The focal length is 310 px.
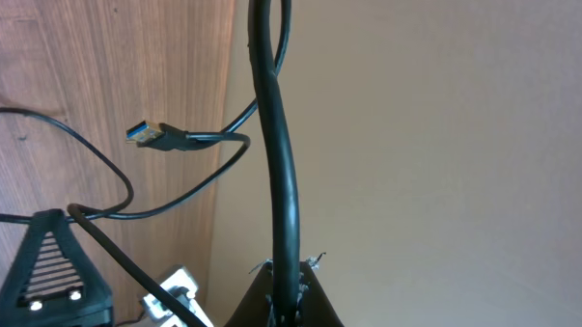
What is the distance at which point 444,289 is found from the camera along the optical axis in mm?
513

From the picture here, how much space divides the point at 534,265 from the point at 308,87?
1.332 feet

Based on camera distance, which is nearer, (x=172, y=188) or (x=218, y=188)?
(x=172, y=188)

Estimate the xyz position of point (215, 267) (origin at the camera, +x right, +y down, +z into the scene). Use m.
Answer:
(-0.214, 0.296, 0.884)

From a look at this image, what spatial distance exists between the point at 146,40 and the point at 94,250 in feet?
1.115

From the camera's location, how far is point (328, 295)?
67.2cm

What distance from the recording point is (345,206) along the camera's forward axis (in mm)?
553

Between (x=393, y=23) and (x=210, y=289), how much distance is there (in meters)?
0.874

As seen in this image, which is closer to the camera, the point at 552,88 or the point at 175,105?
the point at 552,88

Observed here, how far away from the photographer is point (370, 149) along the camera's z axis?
1.587 ft

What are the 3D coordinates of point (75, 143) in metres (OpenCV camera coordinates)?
(-0.271, -0.025, 0.389)

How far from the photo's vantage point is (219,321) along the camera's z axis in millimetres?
1007

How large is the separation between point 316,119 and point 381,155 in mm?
120

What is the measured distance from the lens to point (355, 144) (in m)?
0.493

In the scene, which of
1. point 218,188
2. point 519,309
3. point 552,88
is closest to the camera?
point 552,88

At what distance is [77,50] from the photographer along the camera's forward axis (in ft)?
1.118

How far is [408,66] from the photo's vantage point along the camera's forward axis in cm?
40.7

